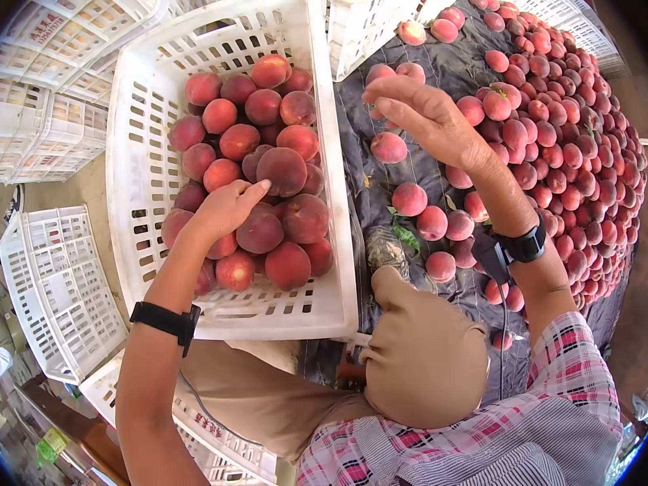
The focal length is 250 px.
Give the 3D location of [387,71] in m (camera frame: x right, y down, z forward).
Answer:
(0.154, -0.406, 0.472)

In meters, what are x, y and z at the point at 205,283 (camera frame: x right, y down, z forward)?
(-0.211, 0.072, 0.404)

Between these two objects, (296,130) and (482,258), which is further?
(296,130)

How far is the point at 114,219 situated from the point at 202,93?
0.30 m

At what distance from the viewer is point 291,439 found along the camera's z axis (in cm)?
33.6

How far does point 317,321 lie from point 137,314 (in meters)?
0.21

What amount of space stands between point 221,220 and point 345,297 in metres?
0.17

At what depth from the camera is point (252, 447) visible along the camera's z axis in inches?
17.80

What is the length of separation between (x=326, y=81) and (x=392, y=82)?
8.1cm

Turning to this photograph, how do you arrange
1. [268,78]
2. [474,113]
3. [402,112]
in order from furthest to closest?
[474,113] > [268,78] > [402,112]

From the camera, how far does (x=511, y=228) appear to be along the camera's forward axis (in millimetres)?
214

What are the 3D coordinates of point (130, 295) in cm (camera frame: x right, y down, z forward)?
(-29.1, 7.7, 28.4)

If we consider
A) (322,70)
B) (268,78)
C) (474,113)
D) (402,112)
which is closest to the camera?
(402,112)

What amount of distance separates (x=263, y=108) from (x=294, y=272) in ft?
0.99

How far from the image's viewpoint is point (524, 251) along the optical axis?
8.35 inches

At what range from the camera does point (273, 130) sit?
448 millimetres

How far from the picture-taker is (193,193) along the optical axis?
1.393 feet

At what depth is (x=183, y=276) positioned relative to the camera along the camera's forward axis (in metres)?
0.22

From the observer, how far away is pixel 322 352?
61.4 cm

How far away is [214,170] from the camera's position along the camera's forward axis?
416 millimetres

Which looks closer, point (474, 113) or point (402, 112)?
point (402, 112)

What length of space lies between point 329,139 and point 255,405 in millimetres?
392
